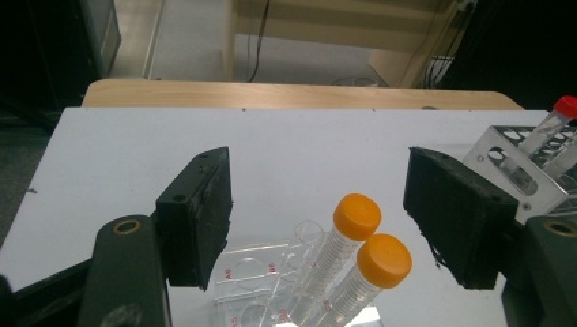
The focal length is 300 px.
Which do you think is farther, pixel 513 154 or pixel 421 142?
pixel 421 142

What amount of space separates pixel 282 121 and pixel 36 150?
1.207 m

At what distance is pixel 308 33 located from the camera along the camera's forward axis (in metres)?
1.504

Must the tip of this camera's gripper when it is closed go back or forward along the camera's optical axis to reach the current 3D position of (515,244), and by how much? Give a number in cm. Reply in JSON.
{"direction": "back", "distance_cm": 4.4}

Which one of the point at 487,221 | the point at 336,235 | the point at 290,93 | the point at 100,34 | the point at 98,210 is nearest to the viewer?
the point at 487,221

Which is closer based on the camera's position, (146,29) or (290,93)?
(290,93)

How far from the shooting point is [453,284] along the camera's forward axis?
0.851 ft

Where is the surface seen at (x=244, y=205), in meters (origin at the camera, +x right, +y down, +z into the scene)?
(-0.041, 0.039, 0.279)

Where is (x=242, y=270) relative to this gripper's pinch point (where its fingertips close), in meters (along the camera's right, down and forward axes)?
(-0.045, 0.082, 0.120)

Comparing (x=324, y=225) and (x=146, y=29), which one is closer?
(x=324, y=225)

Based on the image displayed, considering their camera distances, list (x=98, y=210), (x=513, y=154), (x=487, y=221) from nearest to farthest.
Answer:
(x=487, y=221) < (x=98, y=210) < (x=513, y=154)

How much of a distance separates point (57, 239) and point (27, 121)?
4.130ft

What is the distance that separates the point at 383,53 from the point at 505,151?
201.2 cm

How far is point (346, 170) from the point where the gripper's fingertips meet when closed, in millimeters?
237

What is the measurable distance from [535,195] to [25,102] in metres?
1.519

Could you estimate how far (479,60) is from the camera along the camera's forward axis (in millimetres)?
1349

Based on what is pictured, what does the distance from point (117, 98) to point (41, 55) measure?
2.998 feet

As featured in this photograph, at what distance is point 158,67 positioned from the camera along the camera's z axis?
1.739 meters

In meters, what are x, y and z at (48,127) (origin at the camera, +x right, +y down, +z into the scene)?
(-0.953, -0.143, 1.163)

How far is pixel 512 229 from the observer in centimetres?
7.0

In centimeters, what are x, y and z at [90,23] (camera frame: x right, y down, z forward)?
(-79.6, -56.2, 117.9)

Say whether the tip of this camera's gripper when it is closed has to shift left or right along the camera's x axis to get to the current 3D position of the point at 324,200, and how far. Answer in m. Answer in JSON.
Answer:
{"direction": "right", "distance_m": 0.027}

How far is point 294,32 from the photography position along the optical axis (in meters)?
1.482

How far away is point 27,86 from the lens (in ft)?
3.525

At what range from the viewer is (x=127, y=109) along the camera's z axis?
346 millimetres

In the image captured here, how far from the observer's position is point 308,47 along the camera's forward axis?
2369mm

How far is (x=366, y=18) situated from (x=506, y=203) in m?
1.656
